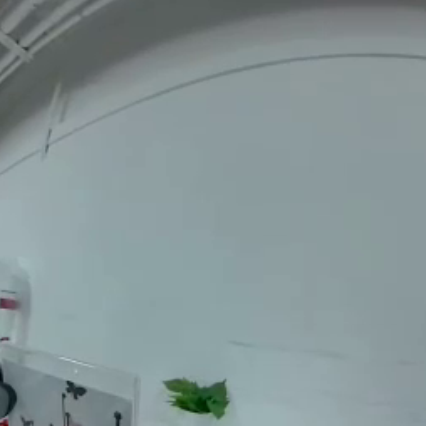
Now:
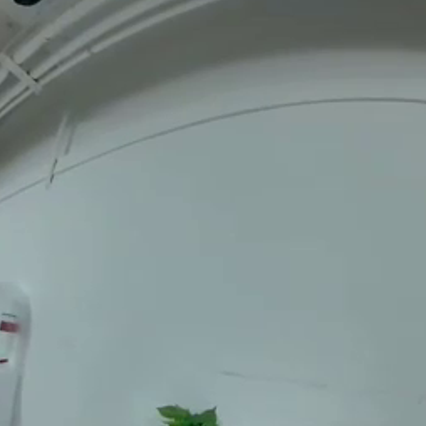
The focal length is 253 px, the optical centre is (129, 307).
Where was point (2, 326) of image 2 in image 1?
[1, 303]
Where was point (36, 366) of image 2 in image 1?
[37, 343]
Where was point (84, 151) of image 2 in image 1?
[79, 118]
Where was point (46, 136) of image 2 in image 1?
[39, 107]
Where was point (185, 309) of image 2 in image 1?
[190, 276]
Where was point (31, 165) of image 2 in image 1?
[25, 137]
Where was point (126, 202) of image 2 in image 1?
[125, 166]
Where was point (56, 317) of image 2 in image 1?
[55, 291]
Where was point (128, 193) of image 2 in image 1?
[126, 157]
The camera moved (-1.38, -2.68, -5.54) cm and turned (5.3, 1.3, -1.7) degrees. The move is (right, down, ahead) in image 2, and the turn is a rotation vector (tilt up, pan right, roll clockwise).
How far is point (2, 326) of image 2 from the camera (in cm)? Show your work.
In image 1: (1, 303)
Lens distortion: too large to triangulate
Estimated depth ≈ 127.7 cm
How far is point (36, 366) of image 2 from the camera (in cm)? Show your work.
In image 1: (37, 343)
Lens distortion: too large to triangulate
Estimated depth ≈ 126.4 cm
